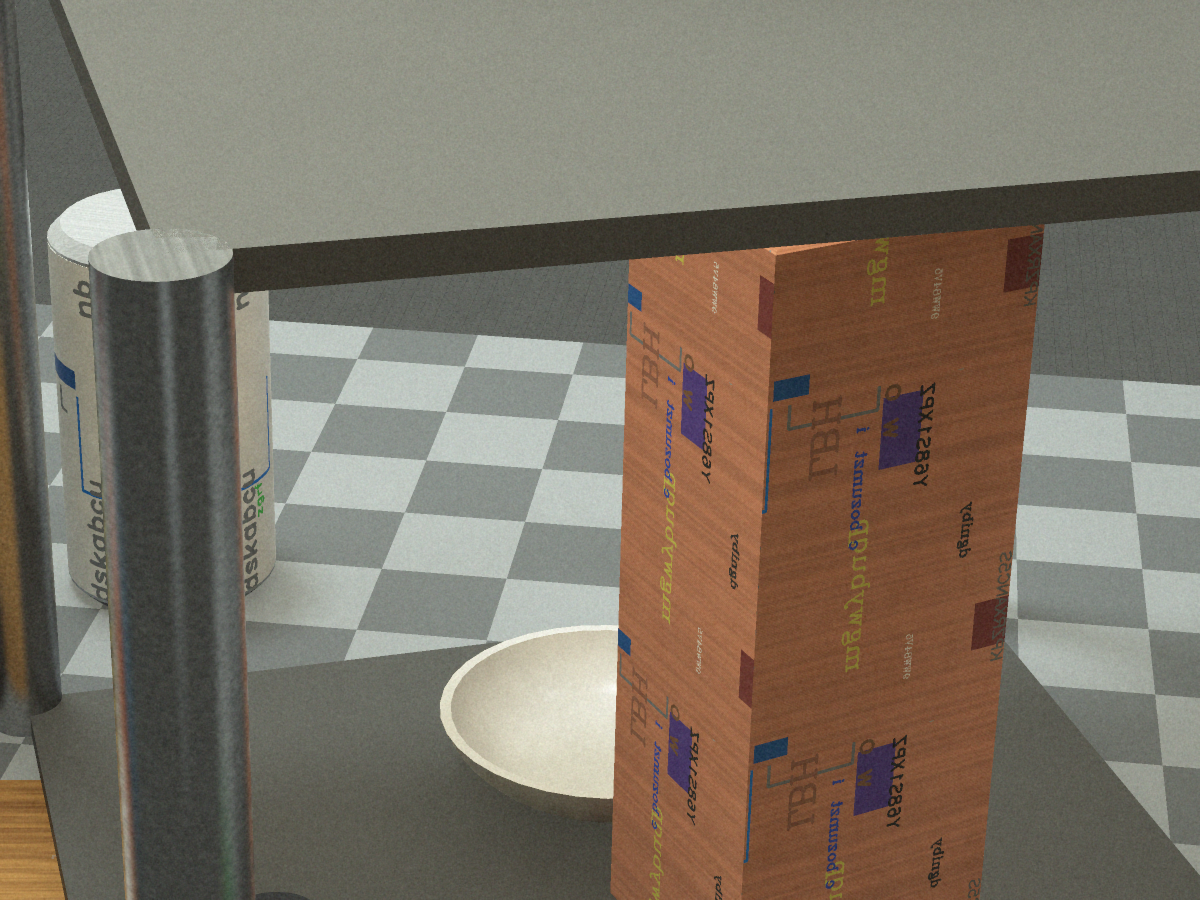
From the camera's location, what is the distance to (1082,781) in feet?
2.65

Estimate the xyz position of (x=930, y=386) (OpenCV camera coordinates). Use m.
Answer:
(0.075, -0.014, 0.649)

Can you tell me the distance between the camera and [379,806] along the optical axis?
78.7 centimetres

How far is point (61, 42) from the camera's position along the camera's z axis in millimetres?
3718

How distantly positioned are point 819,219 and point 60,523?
0.56m

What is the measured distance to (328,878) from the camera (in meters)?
0.76

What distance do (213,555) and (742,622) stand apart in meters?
0.26

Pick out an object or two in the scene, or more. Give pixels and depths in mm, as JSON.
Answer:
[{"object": "box", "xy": [817, 564], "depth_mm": 654}]

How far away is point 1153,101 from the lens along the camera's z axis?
47.7cm

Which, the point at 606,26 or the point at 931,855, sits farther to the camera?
the point at 931,855

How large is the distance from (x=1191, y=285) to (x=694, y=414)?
2472 millimetres

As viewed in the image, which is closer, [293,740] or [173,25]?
[173,25]

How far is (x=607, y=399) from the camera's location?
3.448 ft

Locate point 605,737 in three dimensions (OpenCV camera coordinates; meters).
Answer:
(0.002, 0.082, 0.815)

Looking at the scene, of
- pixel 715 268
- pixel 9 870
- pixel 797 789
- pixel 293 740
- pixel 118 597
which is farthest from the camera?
pixel 293 740

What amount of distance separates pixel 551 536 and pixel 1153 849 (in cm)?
25.4

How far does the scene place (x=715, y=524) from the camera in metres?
0.66

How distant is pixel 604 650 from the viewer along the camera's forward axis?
834mm
